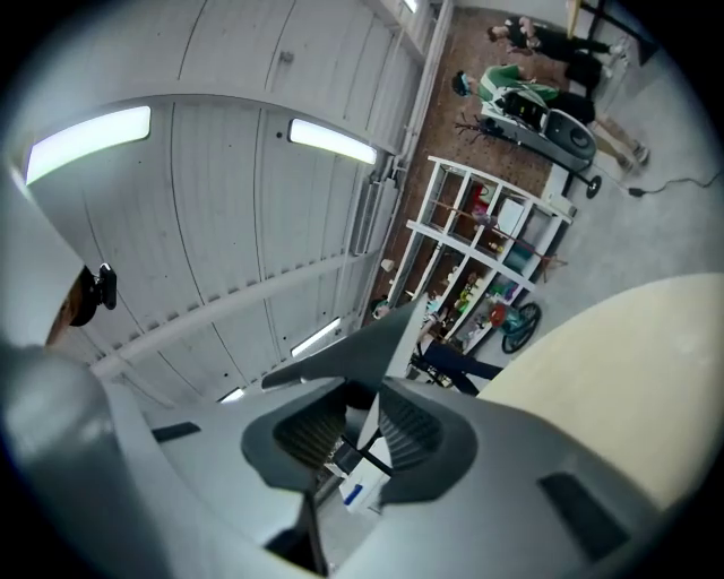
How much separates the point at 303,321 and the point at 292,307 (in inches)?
22.10

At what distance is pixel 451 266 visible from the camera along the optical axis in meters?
2.71

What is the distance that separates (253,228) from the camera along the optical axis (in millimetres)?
1506

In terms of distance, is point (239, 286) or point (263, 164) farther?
point (239, 286)

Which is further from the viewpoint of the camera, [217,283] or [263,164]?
[217,283]

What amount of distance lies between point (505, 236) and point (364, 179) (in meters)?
2.12

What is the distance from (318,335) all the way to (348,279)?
4.453 ft

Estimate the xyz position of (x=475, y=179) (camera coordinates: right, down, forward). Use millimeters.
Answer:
(1578, -1678, 1948)

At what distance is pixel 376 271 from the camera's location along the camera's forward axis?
3.88m

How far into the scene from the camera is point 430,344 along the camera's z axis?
154.1 cm

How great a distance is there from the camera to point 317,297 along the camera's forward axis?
10.154 feet

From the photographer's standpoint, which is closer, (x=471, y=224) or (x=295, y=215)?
(x=295, y=215)

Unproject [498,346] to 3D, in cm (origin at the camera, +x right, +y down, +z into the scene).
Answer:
(177.4, 71.6, 191.4)

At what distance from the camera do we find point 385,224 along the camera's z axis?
121.93 inches

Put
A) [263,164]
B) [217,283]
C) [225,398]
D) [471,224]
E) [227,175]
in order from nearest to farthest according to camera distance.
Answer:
[227,175] → [263,164] → [217,283] → [225,398] → [471,224]

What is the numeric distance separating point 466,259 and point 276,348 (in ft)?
11.32

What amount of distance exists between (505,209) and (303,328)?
3811 mm

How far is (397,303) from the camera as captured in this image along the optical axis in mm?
3845

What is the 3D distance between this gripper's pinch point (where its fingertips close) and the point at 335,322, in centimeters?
332.1

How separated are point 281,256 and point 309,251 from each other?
0.46m

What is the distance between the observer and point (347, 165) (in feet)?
6.57

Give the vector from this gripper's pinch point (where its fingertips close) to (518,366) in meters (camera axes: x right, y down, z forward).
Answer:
(0.496, 0.184, 0.308)

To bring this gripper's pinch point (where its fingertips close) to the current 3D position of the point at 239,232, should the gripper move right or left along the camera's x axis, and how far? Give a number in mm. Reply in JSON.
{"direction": "left", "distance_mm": 1266}

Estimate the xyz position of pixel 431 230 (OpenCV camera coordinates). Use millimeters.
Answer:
(904, -903, 2229)

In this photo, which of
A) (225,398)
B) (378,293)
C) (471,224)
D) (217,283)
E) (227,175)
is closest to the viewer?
(227,175)

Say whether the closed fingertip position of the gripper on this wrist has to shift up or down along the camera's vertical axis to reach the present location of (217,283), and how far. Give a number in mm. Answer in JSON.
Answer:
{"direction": "up", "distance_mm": 165}

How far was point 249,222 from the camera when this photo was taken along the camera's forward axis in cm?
142.9
